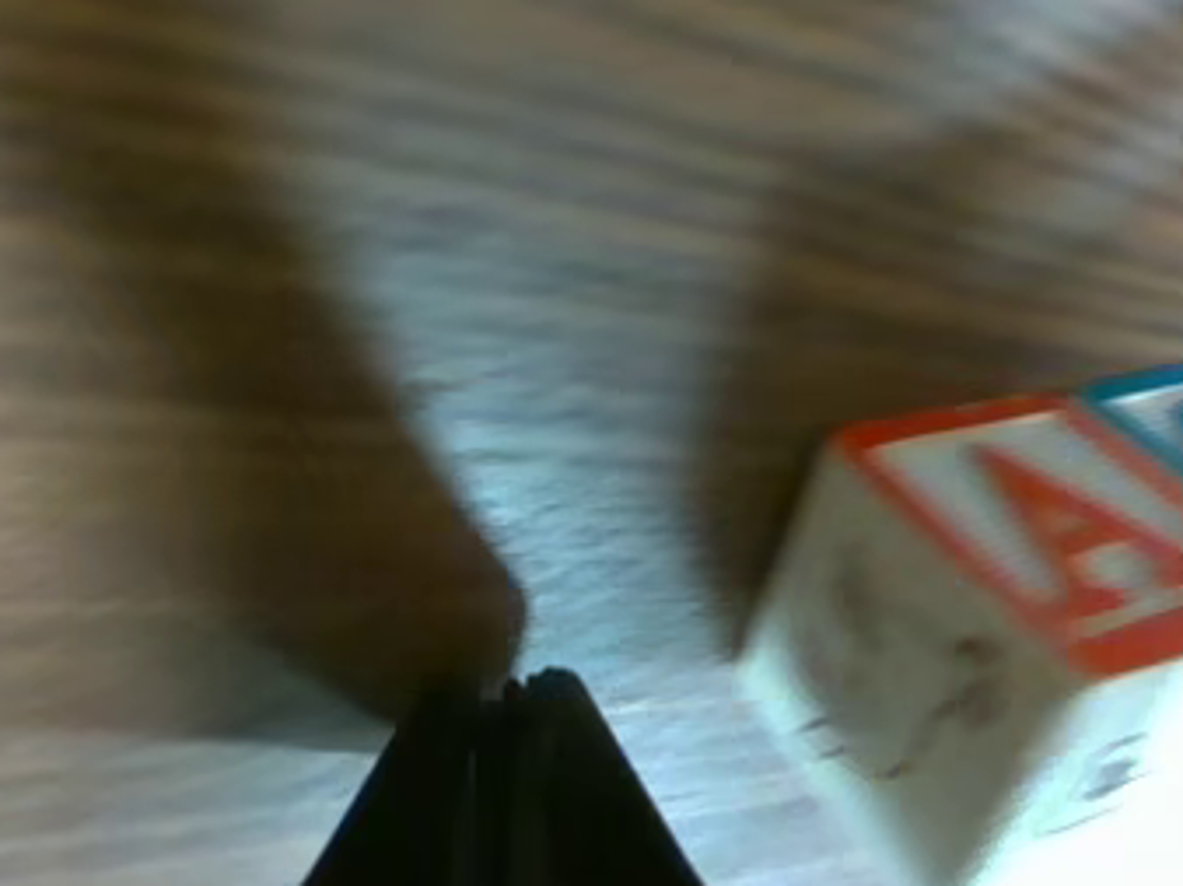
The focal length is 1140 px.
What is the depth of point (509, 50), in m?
0.07
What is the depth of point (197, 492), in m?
0.07
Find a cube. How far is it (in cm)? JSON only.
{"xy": [1023, 660], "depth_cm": 7.9}
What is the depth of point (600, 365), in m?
0.08
